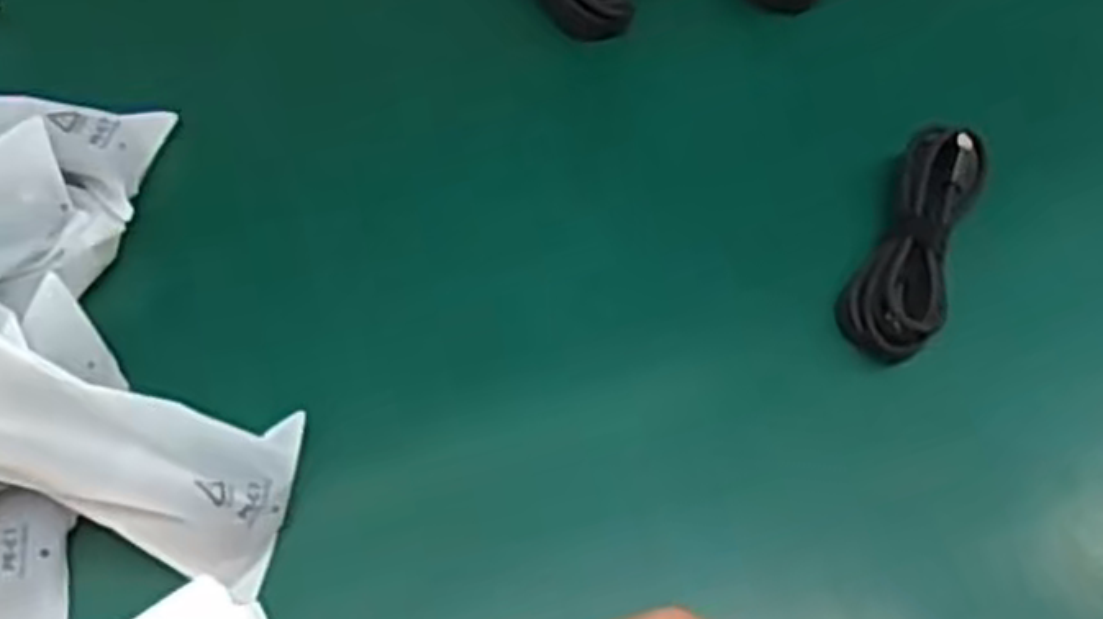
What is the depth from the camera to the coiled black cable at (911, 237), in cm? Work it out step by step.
Opposite edges: (971, 131), (869, 357)
Physical size across the line of sight ≈ 10.1 cm
Size in pixels = √((971 − 869)² + (357 − 131)²) = 248 px
Focal length ≈ 1140 px
Distance = focal length × physical size / size in pixels = 1140 × 10.1 / 248 = 46.4 cm
